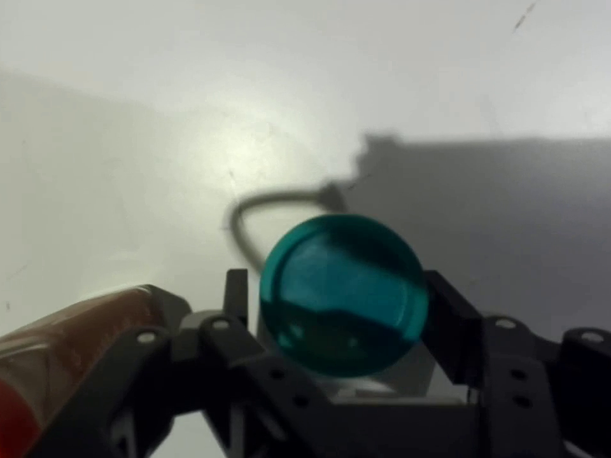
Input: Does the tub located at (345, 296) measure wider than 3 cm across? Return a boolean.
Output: True
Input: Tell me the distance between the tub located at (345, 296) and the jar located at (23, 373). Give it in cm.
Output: My estimate is 9.5 cm.
